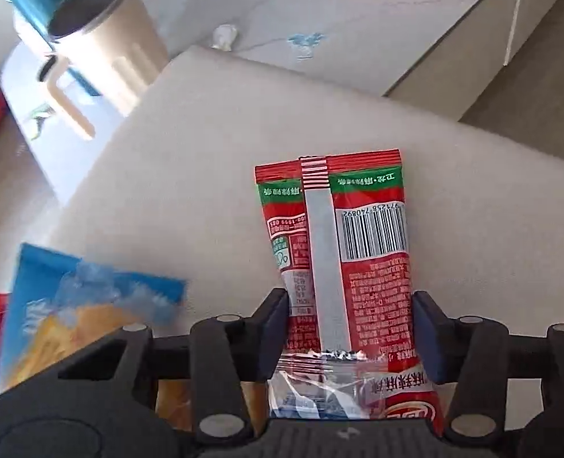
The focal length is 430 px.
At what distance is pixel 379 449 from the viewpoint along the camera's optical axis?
5.2 cm

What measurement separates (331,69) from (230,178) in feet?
0.70

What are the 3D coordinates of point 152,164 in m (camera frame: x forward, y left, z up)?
(0.234, 0.074, 0.035)

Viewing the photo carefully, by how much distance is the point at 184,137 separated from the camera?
0.23m

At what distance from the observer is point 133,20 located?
31.5cm

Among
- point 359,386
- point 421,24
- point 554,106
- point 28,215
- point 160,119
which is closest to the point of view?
point 359,386

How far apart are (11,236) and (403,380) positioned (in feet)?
3.81

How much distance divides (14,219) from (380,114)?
1128mm

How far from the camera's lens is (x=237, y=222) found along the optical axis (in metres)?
0.20

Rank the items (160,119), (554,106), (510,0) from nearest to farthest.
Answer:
(160,119)
(510,0)
(554,106)

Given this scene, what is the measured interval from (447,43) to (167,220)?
0.33 m

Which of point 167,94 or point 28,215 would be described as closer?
point 167,94

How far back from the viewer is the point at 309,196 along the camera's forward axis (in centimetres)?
17.4

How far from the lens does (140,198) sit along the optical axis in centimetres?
22.8

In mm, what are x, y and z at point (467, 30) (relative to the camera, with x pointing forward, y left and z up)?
(396, -197, 216)

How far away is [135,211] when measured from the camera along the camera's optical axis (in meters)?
0.23

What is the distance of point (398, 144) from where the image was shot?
196 millimetres

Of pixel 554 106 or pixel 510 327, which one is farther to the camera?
pixel 554 106

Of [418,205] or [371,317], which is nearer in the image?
[371,317]

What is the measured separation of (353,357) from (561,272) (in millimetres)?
97

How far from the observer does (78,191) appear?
0.810ft

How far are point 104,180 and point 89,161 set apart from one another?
20.5 centimetres

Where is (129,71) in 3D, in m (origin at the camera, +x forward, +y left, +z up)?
(0.345, 0.140, 0.135)
